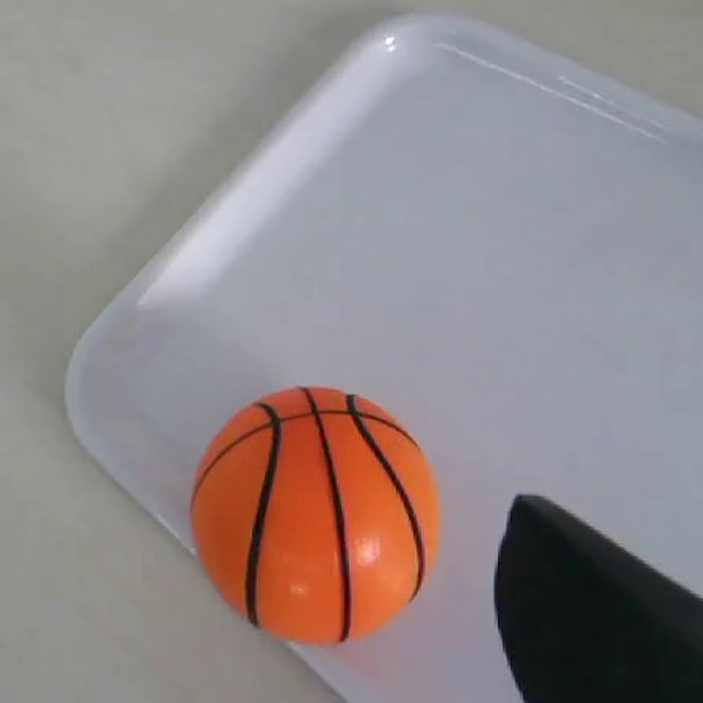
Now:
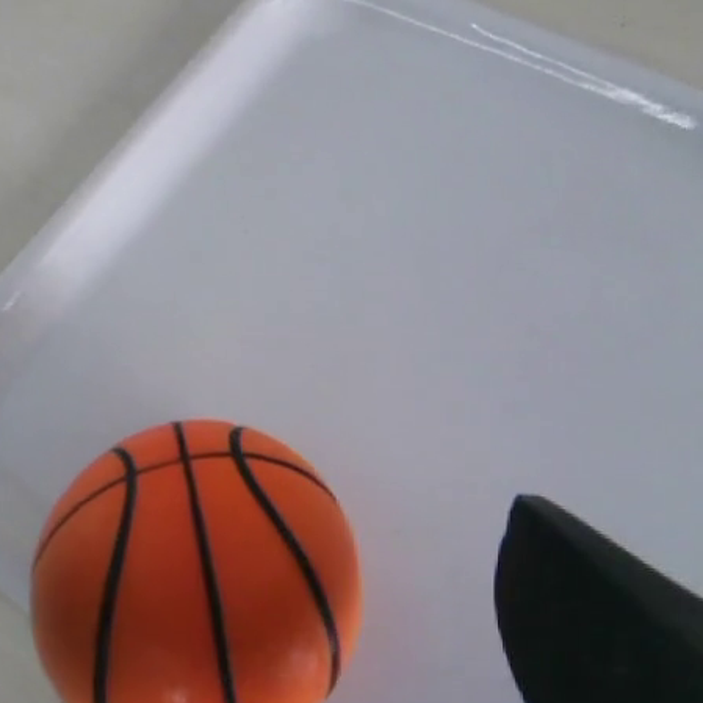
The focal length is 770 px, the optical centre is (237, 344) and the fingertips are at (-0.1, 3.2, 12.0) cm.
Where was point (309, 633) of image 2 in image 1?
[406, 552]
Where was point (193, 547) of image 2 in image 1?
[325, 479]
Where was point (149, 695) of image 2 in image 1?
[288, 590]
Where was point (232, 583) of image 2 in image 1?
[353, 509]
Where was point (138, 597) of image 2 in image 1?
[281, 515]
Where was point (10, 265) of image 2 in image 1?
[154, 257]
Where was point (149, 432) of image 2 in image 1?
[283, 393]
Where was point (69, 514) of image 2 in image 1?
[227, 448]
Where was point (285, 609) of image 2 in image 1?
[390, 533]
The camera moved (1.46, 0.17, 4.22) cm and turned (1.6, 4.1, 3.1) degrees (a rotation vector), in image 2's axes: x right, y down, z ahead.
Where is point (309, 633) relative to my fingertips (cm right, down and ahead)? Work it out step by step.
In image 1: (406, 552)
Lens distortion: small
With the camera's turn undone = (406, 552) rotated by (-1.6, -4.1, -3.1) degrees = (362, 564)
Disparity in y = 564 - 633 = -69 px
Pixels from centre = 564 - 344 = 220 px
Depth = (focal length * move down - pixels from centre * move ahead) / disparity = (770 * 0.17 - 220 * 4.22) / (-69) = (130.9 - 928.4) / (-69) = -797.5 / (-69) = 11.6 cm
Right of the camera = (x - centre x) * depth / focal length = (309 - 237) * 11.6 / 770 = 1.1 cm
Down from the camera = (y - centre y) * depth / focal length = (633 - 344) * 11.6 / 770 = 4.4 cm
Offset = (right, down, depth) - fingertips = (1.1, 4.4, 11.6) - (-0.1, 3.2, 12.0) = (1.2, 1.2, -0.4) cm
If I closed now, would that point be between the fingertips? yes
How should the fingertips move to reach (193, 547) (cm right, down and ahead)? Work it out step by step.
In image 1: (325, 479)
Lens distortion: small
With the camera's turn undone = (325, 479) rotated by (-1.6, -4.1, -3.1) degrees = (278, 497)
Disparity in x = 278 - 193 = 85 px
Pixels from centre = 278 - 237 = 41 px
Depth = (focal length * move right - pixels from centre * move ahead) / disparity = (770 * 1.46 - 41 * 4.22) / 85 = (1124.2 - 173.02) / 85 = 951.18 / 85 = 11.2 cm
Right of the camera = (x - centre x) * depth / focal length = (193 - 237) * 11.2 / 770 = -0.6 cm
Down from the camera = (y - centre y) * depth / focal length = (547 - 344) * 11.2 / 770 = 3.0 cm
Offset = (right, down, depth) - fingertips = (-0.6, 3.0, 11.2) - (-0.1, 3.2, 12.0) = (-0.5, -0.2, -0.8) cm
If I closed now, would that point be between the fingertips? yes
